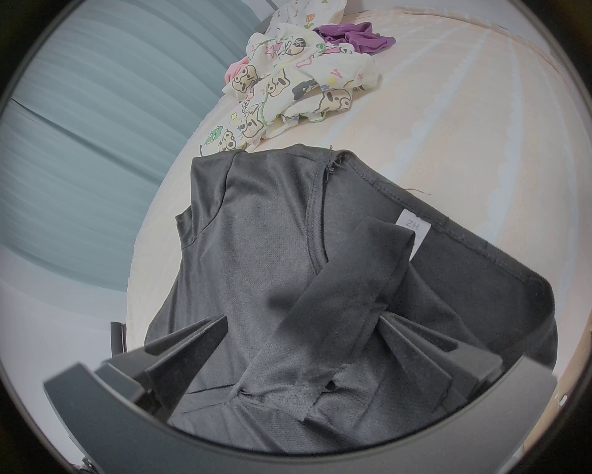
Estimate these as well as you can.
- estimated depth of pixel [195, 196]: 22.7 cm
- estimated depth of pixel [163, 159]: 99.7 cm
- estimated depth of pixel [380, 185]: 10.1 cm
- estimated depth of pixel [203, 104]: 90.2 cm
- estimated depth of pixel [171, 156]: 102.3 cm
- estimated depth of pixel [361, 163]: 11.2 cm
